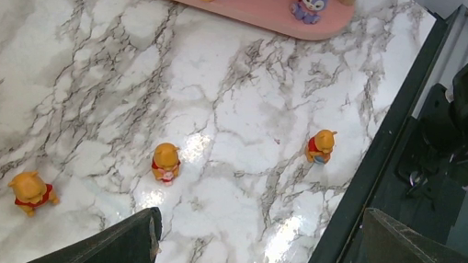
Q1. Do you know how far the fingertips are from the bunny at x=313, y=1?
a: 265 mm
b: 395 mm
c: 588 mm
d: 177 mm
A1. b: 395 mm

